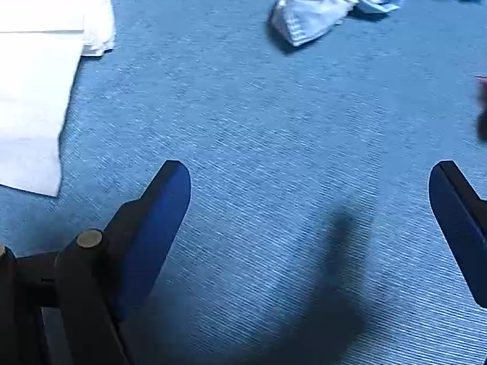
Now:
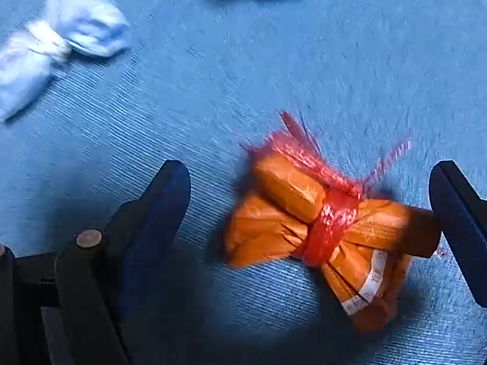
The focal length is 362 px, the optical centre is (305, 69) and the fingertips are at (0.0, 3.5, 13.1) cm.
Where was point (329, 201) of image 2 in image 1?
out of view
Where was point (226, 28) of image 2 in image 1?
[446, 12]
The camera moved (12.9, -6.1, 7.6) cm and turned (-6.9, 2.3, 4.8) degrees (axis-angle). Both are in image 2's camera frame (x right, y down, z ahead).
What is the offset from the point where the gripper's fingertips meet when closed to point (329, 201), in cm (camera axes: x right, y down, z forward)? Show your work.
In image 1: out of view, so can't triangulate
Depth by eye ≈ 10.9 cm
Right of the camera ≈ 0.7 cm
Down from the camera ≈ 4.2 cm
Offset = (right, down, depth) − fingertips = (0.7, 4.2, 10.9) − (0.0, 3.5, 13.1) = (0.7, 0.7, -2.2) cm
Would the fingertips close on that exact spot? yes
